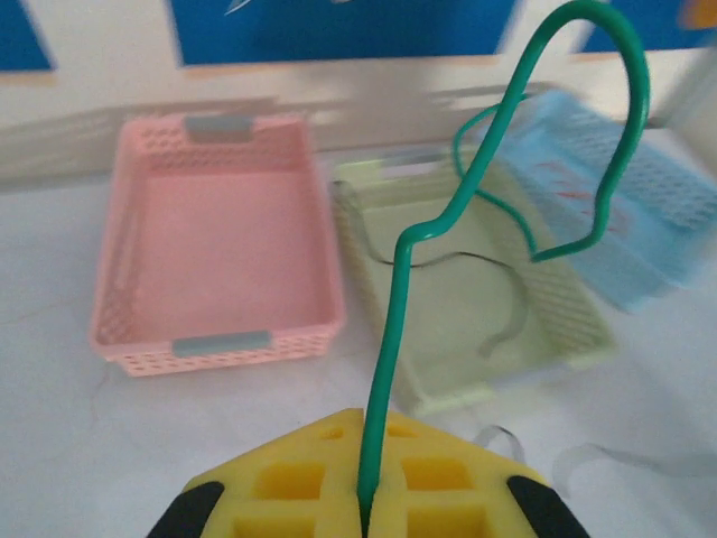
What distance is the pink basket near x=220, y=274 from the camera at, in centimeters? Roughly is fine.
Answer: That's 49 cm.
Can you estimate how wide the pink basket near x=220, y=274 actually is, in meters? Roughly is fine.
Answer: Maybe 0.21 m.
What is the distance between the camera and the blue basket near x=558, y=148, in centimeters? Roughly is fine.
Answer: Approximately 69 cm.
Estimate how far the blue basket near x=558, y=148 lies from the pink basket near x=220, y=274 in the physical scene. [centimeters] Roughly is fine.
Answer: They're about 55 cm apart.
